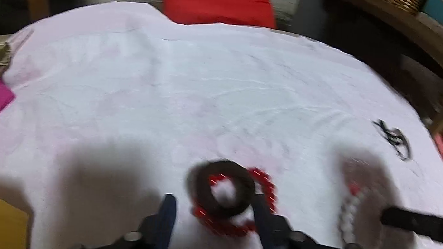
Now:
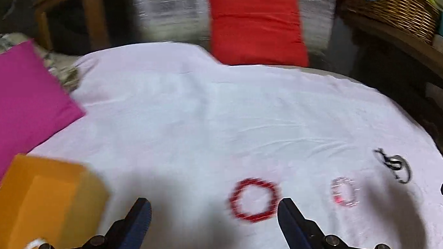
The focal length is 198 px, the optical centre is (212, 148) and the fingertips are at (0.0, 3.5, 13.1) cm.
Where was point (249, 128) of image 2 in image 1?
[217, 93]
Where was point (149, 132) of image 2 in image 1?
[81, 110]
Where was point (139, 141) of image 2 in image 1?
[66, 124]
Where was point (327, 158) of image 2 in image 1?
[332, 131]
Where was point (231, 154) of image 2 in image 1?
[197, 132]
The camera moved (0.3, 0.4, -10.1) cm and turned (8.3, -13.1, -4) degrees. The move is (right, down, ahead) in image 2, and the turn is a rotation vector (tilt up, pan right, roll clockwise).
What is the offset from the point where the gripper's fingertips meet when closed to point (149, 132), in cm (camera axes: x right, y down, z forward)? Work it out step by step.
Same point in image 1: (81, 110)
Lens distortion: too large to triangulate
Estimated depth ≈ 33.7 cm
Right of the camera ≈ -11.1 cm
Down from the camera ≈ -2.9 cm
Offset = (right, down, depth) − fingertips = (-11.1, -2.9, 33.7) − (0.0, 3.5, 13.1) = (-11.1, -6.4, 20.6) cm
If I closed now, would that point be between the fingertips? no
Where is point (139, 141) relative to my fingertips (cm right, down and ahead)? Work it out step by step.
Same point in image 1: (66, 124)
Lens distortion: too large to triangulate
Estimated depth ≈ 31.8 cm
Right of the camera ≈ -12.4 cm
Down from the camera ≈ -1.2 cm
Offset = (right, down, depth) − fingertips = (-12.4, -1.2, 31.8) − (0.0, 3.5, 13.1) = (-12.4, -4.7, 18.7) cm
If I closed now, would that point be between the fingertips? no
